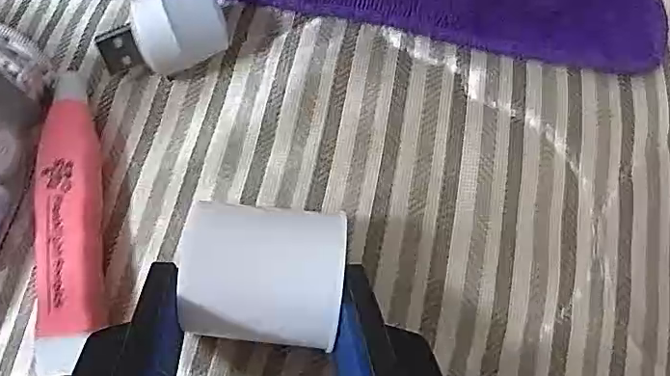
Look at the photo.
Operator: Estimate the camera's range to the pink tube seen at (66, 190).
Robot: 14.0 centimetres
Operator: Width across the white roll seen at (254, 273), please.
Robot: 3.1 centimetres
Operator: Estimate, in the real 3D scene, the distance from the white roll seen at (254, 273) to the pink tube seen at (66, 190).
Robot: 5.7 centimetres
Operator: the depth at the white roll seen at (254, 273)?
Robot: 10.8 centimetres
